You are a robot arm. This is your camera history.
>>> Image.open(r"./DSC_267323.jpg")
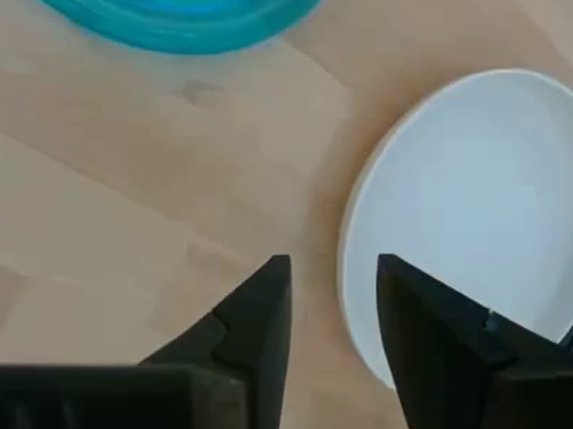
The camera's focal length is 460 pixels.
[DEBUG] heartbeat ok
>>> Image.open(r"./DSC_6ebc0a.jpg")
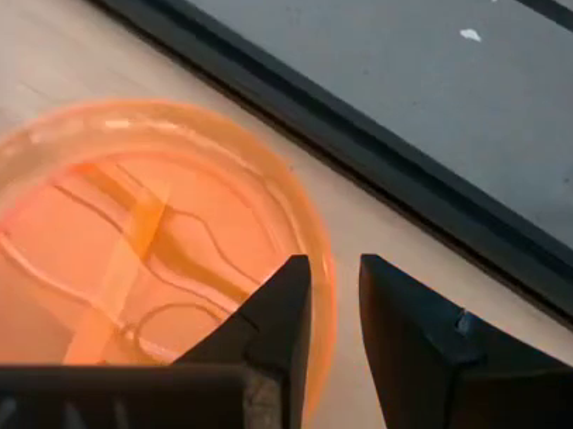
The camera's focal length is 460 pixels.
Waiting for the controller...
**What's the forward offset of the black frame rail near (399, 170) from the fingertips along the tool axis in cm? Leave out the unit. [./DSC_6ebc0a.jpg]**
7.8

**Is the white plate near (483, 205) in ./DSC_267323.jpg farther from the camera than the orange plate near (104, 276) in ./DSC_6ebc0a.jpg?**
Yes.

